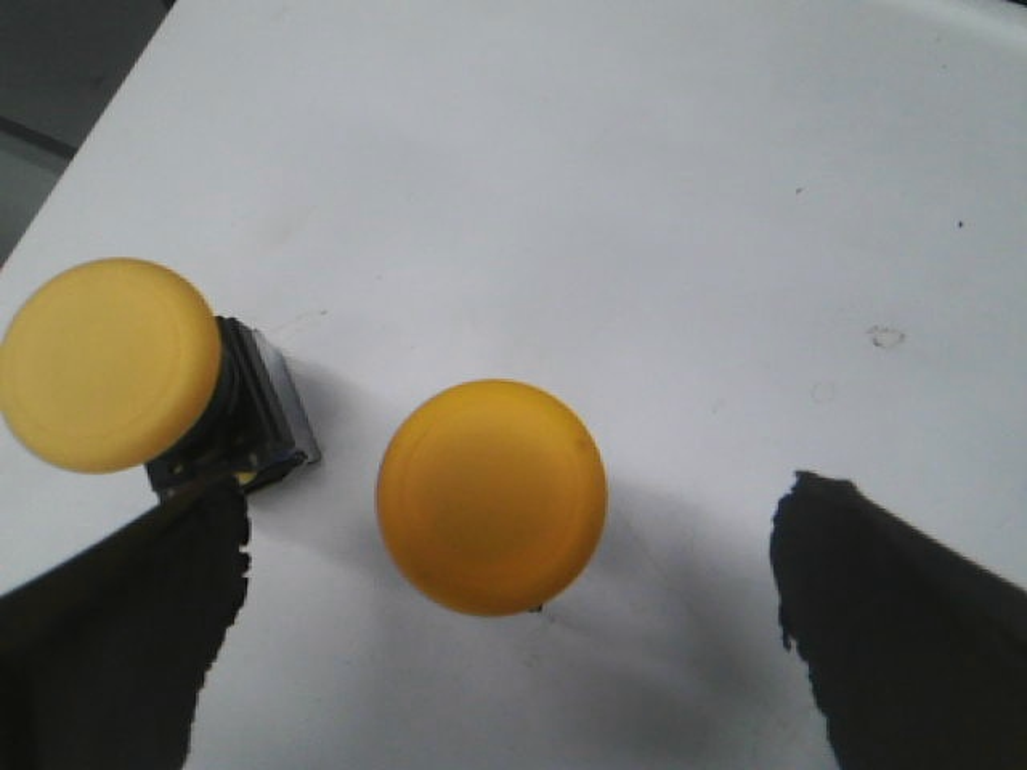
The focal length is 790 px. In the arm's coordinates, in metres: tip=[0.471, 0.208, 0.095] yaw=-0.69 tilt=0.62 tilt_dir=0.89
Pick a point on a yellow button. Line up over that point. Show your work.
Yellow button: at (113, 348)
Where the gripper would land: (510, 576)
Error right in the picture ≈ -0.068 m
Error up in the picture ≈ 0.036 m
Picture right, in the arm's axes = (cos(yaw), sin(yaw)) = (cos(-0.69), sin(-0.69)) = (0.771, -0.637)
Picture up, in the arm's axes = (-sin(yaw), cos(yaw)) = (0.637, 0.771)
Move = error right × picture right + error up × picture up = -0.068 × (0.771, -0.637) + 0.036 × (0.637, 0.771) = (-0.029, 0.071) m
Goal = tip + move = (0.471, 0.208) + (-0.029, 0.071) = (0.442, 0.279) m
Length of the move = √((-0.029)² + 0.071²) = 0.077 m
Lined up to begin with (within 0.02 m)? 0.077 ≥ 0.02, so no
